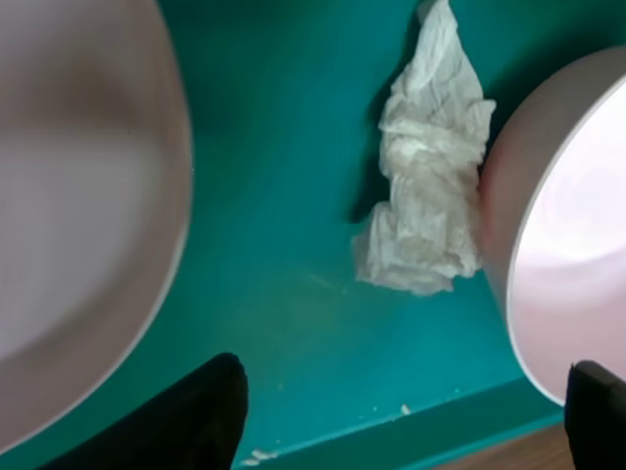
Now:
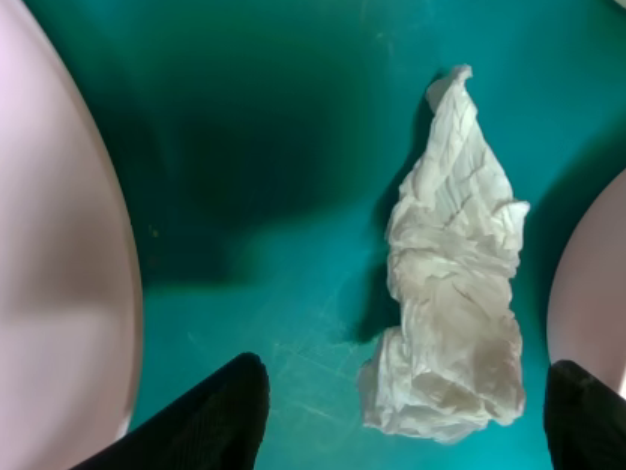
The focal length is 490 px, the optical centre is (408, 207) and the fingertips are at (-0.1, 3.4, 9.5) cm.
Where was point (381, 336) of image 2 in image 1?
[372, 210]
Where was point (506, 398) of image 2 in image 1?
[469, 253]
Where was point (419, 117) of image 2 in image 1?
[410, 28]
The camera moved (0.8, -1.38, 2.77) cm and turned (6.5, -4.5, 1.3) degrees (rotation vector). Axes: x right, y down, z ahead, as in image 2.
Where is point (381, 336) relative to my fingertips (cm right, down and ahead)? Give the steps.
Same point in image 1: (372, 210)
Lens distortion: small
Corrected for the turn = (372, 210) rotated by (-6.5, 4.5, -1.3) degrees = (411, 266)
Disparity in y = 266 − 336 = -70 px
Pixels from centre = 266 − 207 = 59 px
Depth = (focal length × move down − pixels from centre × move ahead) ÷ disparity = (490 × (-1.38) − 59 × 2.77) ÷ (-70) = (-676.2 − 163.43) ÷ (-70) = -839.63 ÷ (-70) = 12.0 cm
Right of the camera = (x − centre x) × depth ÷ focal length = (381 − 408) × 12.0 ÷ 490 = -0.7 cm
Down from the camera = (y − centre y) × depth ÷ focal length = (336 − 207) × 12.0 ÷ 490 = 3.2 cm
From the fingertips = (right, down, depth) − fingertips = (-0.7, 3.2, 12.0) − (-0.1, 3.4, 9.5) = (-0.6, -0.2, 2.5) cm
Between the fingers? no
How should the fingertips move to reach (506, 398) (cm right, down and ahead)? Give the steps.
Same point in image 1: (469, 253)
Lens distortion: small
Corrected for the turn = (469, 253) rotated by (-6.5, 4.5, -1.3) degrees = (512, 309)
Disparity in y = 309 − 398 = -89 px
Pixels from centre = 309 − 207 = 102 px
Depth = (focal length × move down − pixels from centre × move ahead) ÷ disparity = (490 × (-1.38) − 102 × 2.77) ÷ (-89) = (-676.2 − 282.54) ÷ (-89) = -958.74 ÷ (-89) = 10.8 cm
Right of the camera = (x − centre x) × depth ÷ focal length = (506 − 408) × 10.8 ÷ 490 = 2.2 cm
Down from the camera = (y − centre y) × depth ÷ focal length = (398 − 207) × 10.8 ÷ 490 = 4.2 cm
From the fingertips = (right, down, depth) − fingertips = (2.2, 4.2, 10.8) − (-0.1, 3.4, 9.5) = (2.3, 0.8, 1.3) cm
Between the fingers? maybe
